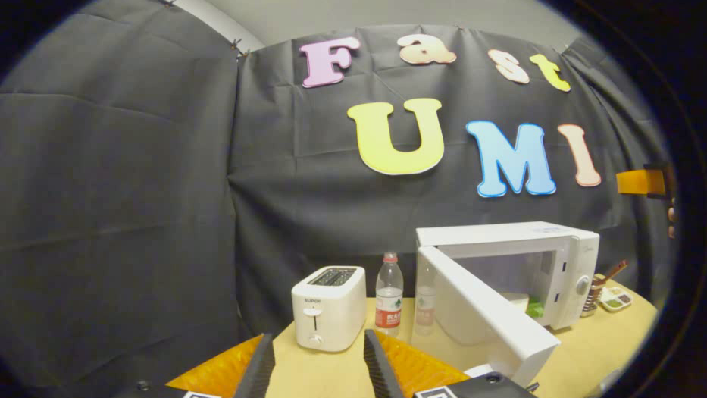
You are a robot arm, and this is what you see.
Estimate the camera's range to the spot at pixel (x=395, y=88). [metres] Number only.
Answer: 0.870
Estimate the camera's range to the spot at pixel (x=342, y=240). [metres] Number only.
Answer: 0.791
Estimate the camera's range to the spot at pixel (x=380, y=104). [metres] Number only.
Answer: 0.858
Estimate the camera's range to the spot at pixel (x=316, y=205). [metres] Number only.
Answer: 0.812
Estimate the camera's range to the spot at pixel (x=301, y=183). [metres] Number only.
Answer: 0.819
Estimate the camera's range to the spot at pixel (x=211, y=53). [metres] Number only.
Answer: 0.798
Let me know the depth of the spot at pixel (x=230, y=211). [metres] Number only.
Answer: 0.814
Not the pixel distance, the real one: how far is the spot at pixel (x=395, y=88) from the spot at pixel (x=380, y=104)? [metres] Number only.
Answer: 0.117
